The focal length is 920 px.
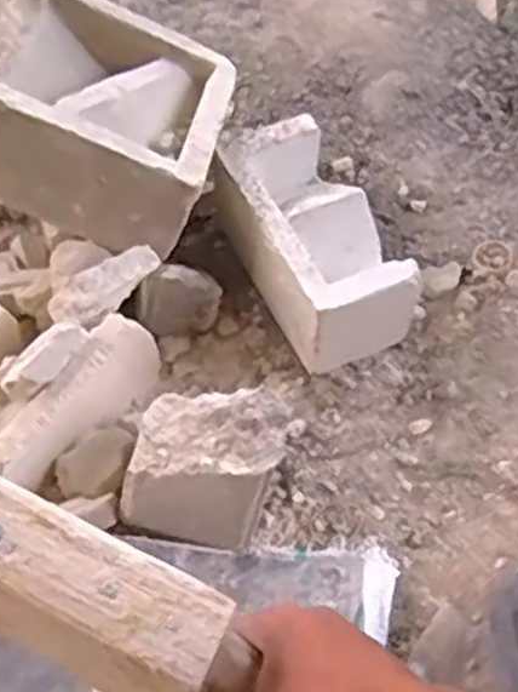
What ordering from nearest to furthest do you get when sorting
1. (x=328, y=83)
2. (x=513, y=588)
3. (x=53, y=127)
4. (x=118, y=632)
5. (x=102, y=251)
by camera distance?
(x=118, y=632) < (x=513, y=588) < (x=53, y=127) < (x=102, y=251) < (x=328, y=83)

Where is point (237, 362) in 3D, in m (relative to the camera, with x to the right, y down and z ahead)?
(-0.018, 0.015, 0.815)

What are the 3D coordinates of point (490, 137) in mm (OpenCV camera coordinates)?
(235, -211, 930)

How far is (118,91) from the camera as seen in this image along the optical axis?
2.535 feet

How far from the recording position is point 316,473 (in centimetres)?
74.9

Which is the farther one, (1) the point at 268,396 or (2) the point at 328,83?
(2) the point at 328,83

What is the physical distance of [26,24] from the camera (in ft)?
2.594

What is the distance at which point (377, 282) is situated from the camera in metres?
0.732

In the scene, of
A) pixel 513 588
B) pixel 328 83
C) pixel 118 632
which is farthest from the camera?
pixel 328 83

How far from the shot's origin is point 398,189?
2.928 ft

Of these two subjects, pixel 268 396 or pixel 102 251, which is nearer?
pixel 268 396

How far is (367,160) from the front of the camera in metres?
0.905

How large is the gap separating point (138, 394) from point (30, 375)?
0.365 ft

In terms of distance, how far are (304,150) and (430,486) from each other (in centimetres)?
32.4

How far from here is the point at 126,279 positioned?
2.454ft

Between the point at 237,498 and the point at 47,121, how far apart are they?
317 millimetres

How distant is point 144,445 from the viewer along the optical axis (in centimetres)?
68.0

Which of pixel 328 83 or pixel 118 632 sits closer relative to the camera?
pixel 118 632

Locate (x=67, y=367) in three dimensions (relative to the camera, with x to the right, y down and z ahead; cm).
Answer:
(-14.5, 1.7, 70.3)

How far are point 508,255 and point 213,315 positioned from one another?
277 millimetres

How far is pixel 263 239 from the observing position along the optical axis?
0.773 m

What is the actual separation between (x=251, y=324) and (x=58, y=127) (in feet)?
0.769

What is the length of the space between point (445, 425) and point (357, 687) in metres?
0.390
